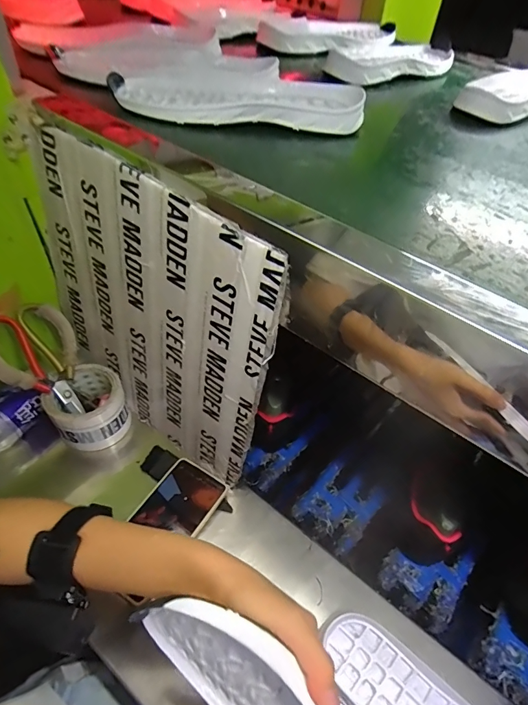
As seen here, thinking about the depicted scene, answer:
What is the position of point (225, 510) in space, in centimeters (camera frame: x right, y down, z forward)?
(-4.9, 20.5, 48.6)

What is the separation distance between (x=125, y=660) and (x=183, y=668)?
250mm

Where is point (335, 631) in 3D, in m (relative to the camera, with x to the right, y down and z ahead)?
(0.078, 0.302, 0.388)

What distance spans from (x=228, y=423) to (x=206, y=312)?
0.13 m

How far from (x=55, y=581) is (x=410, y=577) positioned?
1.346 ft

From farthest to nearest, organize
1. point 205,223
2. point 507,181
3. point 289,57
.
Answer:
point 289,57 > point 507,181 > point 205,223

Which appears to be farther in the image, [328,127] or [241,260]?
[328,127]

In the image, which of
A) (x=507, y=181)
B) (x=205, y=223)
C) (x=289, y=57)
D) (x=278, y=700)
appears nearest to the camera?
(x=278, y=700)

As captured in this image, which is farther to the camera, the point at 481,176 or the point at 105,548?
the point at 481,176

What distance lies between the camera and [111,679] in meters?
0.44

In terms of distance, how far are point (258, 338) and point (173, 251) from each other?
0.12 m

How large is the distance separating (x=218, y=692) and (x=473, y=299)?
338 mm

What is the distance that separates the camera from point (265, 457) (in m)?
0.59

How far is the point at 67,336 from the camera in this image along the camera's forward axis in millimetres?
540

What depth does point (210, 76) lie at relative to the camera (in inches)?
20.92

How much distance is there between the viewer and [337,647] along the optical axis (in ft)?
1.24

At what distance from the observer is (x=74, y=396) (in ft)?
1.76

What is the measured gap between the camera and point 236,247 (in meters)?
0.34

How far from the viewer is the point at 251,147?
45.8cm

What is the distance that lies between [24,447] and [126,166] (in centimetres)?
41.2

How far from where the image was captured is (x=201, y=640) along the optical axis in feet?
0.84

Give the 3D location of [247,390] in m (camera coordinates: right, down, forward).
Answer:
(-0.017, 0.041, 0.400)

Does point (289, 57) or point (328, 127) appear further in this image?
point (289, 57)
